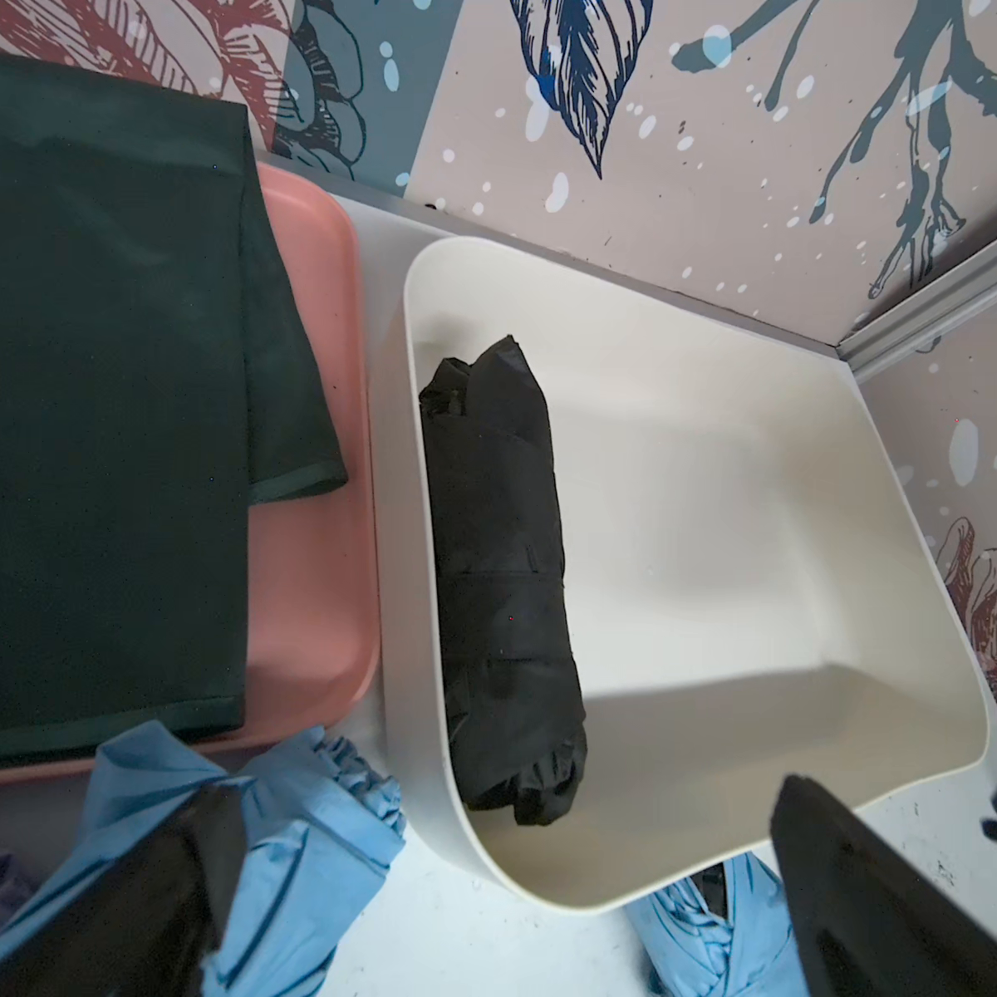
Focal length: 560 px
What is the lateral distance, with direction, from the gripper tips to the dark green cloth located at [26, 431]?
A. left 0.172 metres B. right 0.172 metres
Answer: A. left 0.172 metres
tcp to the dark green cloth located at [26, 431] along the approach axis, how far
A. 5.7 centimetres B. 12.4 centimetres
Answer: B. 12.4 centimetres
